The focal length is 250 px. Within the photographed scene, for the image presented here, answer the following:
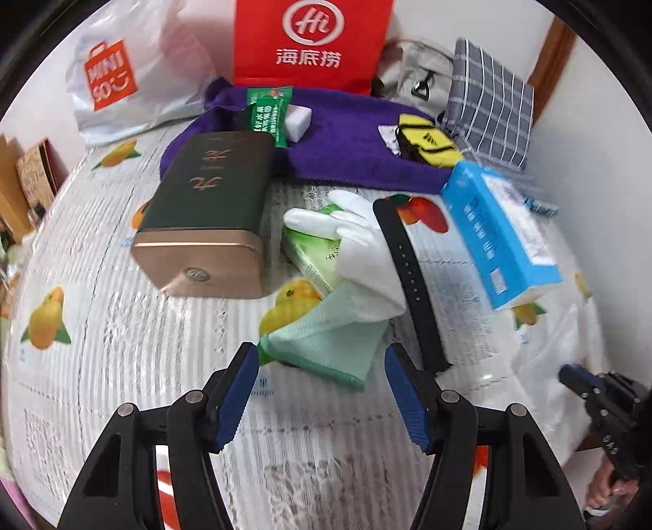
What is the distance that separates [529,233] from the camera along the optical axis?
182mm

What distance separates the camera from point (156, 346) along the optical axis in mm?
141

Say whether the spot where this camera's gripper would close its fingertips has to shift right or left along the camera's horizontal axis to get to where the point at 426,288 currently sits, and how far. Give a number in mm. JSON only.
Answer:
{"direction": "right", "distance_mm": 71}

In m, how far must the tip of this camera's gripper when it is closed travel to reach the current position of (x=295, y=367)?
0.033

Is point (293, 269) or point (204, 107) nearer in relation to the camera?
point (293, 269)

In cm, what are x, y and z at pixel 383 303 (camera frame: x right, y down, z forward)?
(3.7, 1.2, 14.6)

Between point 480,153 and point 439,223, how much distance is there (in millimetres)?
268

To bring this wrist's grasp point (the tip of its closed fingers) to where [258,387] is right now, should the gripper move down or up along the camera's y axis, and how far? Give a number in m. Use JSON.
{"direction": "down", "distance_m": 0.029}

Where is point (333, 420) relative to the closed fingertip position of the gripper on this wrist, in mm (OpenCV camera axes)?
(8, 51, 9)

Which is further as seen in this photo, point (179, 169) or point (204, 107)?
point (204, 107)

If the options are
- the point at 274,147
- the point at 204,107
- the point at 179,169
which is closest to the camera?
the point at 179,169

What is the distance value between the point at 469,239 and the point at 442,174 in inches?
3.16

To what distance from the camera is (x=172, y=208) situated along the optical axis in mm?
122

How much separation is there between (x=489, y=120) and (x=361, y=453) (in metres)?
0.515

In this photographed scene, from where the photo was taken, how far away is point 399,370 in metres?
0.094

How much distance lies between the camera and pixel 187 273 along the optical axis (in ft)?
0.445

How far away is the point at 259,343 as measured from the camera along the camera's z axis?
15.6cm

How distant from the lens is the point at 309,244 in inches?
6.75

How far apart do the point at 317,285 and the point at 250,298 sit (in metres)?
0.048

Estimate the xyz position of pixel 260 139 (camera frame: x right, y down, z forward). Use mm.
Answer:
(-47, -111, 165)

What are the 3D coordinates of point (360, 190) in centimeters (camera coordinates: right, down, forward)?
(3.9, -9.5, 24.2)

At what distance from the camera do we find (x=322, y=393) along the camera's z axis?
0.147m

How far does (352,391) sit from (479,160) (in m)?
0.356

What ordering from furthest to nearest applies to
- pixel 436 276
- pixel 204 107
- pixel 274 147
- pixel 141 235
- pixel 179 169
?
1. pixel 204 107
2. pixel 436 276
3. pixel 274 147
4. pixel 179 169
5. pixel 141 235

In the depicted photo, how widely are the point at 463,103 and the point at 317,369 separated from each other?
1.404ft

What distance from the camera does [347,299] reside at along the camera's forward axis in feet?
0.481

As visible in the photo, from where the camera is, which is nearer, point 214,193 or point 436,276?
point 214,193
